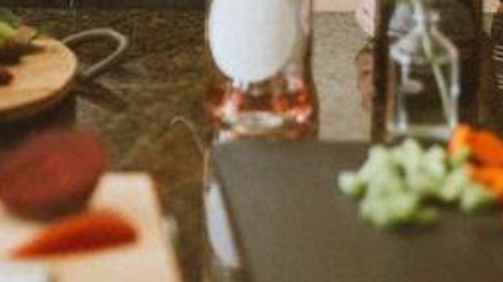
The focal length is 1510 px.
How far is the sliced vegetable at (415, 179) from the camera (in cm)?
91.5
